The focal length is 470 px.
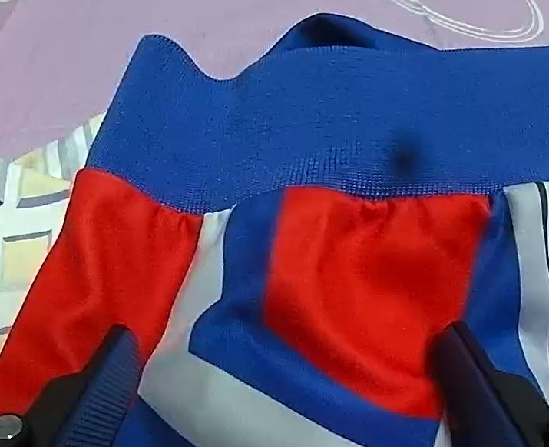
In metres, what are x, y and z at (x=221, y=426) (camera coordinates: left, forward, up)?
(0.011, 0.094, -0.043)

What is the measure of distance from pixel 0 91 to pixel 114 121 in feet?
0.305

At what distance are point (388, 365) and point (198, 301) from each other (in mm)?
48

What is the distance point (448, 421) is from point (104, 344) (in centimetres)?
7.9

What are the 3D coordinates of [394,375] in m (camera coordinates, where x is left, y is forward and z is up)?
(-0.027, 0.102, -0.035)

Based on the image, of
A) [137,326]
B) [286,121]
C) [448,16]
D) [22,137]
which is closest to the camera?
[137,326]

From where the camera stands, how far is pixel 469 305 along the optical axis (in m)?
0.115

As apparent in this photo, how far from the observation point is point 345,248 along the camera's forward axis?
11.7 cm

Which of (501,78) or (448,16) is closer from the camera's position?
(501,78)

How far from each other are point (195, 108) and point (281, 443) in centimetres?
9.8

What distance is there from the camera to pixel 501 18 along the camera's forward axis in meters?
0.280

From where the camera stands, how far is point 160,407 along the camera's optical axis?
99 mm

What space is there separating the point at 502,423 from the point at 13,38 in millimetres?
254

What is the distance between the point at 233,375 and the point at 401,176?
0.070 metres

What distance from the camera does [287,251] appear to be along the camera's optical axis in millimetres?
113

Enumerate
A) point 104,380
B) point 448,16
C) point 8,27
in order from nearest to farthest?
point 104,380 < point 8,27 < point 448,16

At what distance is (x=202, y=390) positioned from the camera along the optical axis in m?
0.099

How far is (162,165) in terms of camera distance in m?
0.132

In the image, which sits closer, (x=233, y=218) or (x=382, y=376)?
(x=382, y=376)

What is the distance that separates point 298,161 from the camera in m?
0.130

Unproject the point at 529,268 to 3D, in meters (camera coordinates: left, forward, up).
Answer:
(-0.071, 0.118, -0.013)

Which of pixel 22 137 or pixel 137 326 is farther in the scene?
pixel 22 137

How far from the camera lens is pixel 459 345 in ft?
0.321
